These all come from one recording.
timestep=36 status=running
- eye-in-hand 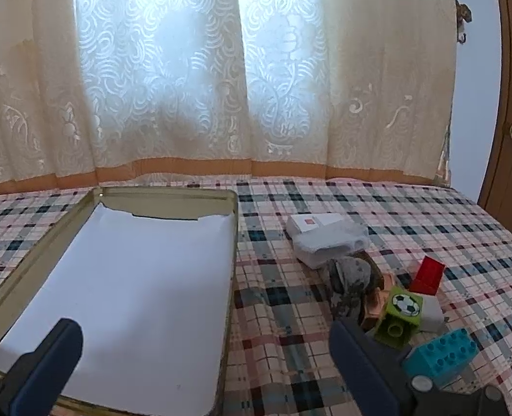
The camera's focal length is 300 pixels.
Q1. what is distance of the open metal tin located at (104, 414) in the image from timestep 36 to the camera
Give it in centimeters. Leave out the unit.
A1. 11.7

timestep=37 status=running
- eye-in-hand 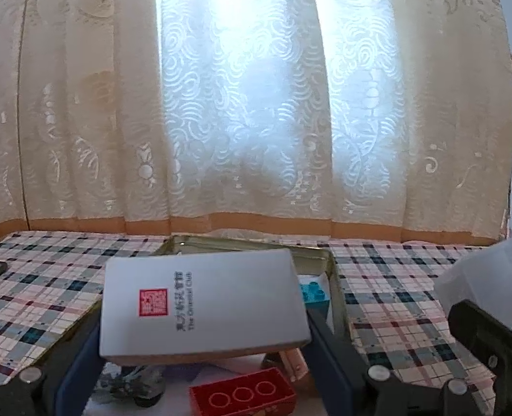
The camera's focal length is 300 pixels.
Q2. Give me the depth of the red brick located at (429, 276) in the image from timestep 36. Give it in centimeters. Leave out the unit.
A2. 29.5

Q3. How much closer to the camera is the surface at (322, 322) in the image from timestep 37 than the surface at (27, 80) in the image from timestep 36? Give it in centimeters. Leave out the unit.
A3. 25.9

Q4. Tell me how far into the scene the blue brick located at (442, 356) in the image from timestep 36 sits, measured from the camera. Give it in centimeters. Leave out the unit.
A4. 17.8

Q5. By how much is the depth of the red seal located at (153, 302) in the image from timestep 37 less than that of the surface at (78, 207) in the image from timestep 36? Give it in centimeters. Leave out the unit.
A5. 22.1

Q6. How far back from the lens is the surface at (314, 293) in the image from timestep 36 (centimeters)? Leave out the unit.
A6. 29.2

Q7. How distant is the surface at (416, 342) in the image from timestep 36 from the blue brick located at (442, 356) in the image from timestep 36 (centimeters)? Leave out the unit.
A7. 5.9

